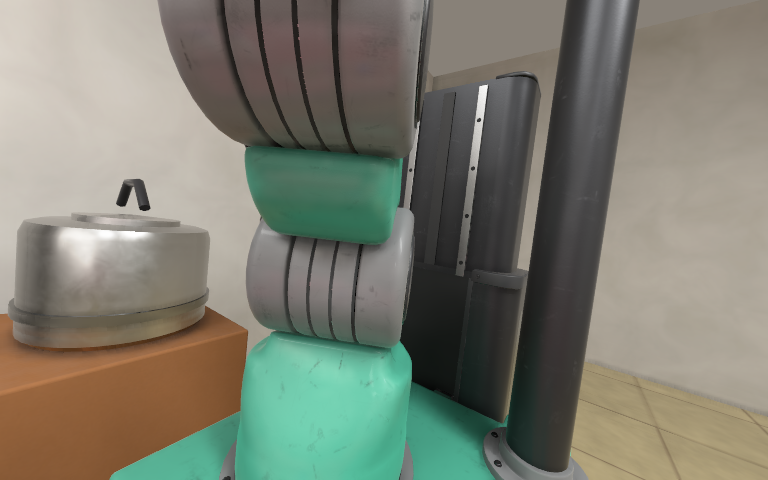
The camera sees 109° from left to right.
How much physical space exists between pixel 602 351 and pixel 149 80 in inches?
147.91

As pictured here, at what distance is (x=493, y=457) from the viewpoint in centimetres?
25.8

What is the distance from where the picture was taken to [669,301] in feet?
7.43

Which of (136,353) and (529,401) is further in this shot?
(136,353)

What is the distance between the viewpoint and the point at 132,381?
78.0 cm

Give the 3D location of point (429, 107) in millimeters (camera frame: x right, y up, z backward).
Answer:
(64, 187, -390)

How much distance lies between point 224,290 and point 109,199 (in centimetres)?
72.5

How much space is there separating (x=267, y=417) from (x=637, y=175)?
10.630ft

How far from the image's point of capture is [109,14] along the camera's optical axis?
1181 millimetres

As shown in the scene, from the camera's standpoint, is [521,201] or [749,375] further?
[749,375]

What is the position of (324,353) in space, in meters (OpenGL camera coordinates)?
(-0.045, -0.087, -0.211)

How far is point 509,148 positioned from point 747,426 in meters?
3.01

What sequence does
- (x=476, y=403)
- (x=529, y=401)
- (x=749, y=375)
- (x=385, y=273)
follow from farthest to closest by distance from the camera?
(x=749, y=375) → (x=476, y=403) → (x=529, y=401) → (x=385, y=273)

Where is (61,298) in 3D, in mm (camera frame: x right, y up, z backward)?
(-870, -158, -746)

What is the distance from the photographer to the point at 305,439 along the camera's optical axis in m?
0.19

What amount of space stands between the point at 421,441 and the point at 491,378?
0.378 ft

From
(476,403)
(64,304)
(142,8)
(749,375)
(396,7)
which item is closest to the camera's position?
(396,7)

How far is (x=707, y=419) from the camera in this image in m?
1.85

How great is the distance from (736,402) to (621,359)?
2.198 ft

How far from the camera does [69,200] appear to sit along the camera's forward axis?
1.15m

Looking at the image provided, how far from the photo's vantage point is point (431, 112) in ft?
1.27

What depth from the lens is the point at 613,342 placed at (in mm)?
2462

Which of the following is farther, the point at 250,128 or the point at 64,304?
the point at 64,304
